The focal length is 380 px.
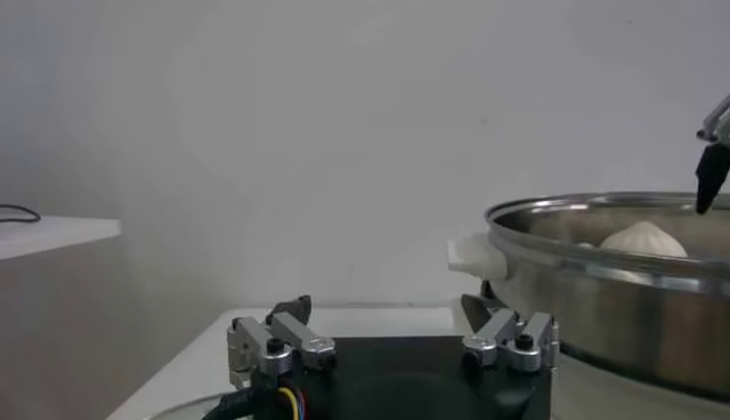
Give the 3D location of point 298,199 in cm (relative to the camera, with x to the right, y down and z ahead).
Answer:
(-11.9, -3.0, 67.0)

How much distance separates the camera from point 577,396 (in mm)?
232

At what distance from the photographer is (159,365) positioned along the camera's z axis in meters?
0.760

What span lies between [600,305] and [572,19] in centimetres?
54.2

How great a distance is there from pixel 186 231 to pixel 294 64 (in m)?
0.362

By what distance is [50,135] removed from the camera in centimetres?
69.5

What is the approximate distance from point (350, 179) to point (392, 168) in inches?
2.97

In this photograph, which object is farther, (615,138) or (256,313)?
(256,313)

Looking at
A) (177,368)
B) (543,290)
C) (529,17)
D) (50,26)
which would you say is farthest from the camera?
(50,26)

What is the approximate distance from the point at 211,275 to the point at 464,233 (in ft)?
1.558

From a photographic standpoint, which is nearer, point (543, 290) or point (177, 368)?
point (543, 290)

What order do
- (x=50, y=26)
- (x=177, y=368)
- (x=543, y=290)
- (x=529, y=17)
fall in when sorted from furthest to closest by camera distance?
(x=50, y=26) → (x=529, y=17) → (x=177, y=368) → (x=543, y=290)

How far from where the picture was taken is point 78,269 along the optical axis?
738mm

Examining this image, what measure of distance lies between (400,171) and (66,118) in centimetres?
62.1

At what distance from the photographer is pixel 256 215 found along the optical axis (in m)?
0.683

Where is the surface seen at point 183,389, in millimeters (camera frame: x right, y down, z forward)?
(-227, 216, 466)

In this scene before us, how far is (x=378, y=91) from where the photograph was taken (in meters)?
0.626

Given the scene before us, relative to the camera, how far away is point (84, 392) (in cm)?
78.7

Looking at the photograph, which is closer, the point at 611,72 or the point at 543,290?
the point at 543,290

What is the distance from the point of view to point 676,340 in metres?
0.192

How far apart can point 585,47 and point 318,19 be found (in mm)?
426

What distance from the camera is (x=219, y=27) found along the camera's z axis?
2.076 feet

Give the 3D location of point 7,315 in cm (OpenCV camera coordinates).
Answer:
(-73.8, 20.5, 77.1)
